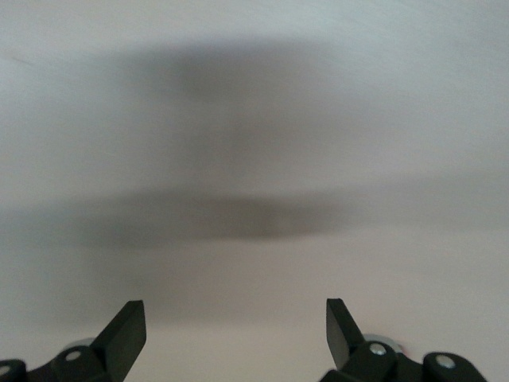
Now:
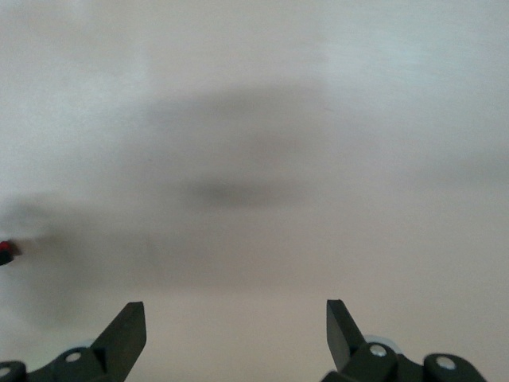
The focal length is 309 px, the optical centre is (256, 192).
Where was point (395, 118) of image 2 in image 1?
[125, 79]
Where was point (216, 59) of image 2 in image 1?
out of view
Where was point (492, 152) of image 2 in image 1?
[279, 137]
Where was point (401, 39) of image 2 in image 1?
out of view
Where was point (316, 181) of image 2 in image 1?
[39, 179]
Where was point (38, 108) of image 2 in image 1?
out of view
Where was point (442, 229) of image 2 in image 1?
[232, 249]
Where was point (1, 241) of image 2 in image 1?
out of view
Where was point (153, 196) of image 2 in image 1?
out of view
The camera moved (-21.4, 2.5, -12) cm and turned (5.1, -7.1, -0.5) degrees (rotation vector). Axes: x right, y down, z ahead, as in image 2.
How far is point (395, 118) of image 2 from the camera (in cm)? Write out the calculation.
Match in image 1: (125, 79)
Lens distortion: small
Without the rotation = (125, 79) rotated by (-5.1, 7.1, 0.5) degrees = (172, 112)
Shift in x = 172 - 395 = -223 px
Pixels from centre = 172 - 256 = -84 px
Depth = (focal length * move right - pixels from centre * move ahead) / shift = (309 * (-21.4) - (-84) * (-12)) / (-223) = (-6612.6 - 1008) / (-223) = -7620.6 / (-223) = 34.2 cm
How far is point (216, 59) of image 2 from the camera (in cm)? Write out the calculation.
Match in image 1: out of view, so can't triangulate
Estimated depth ≈ 35.3 cm
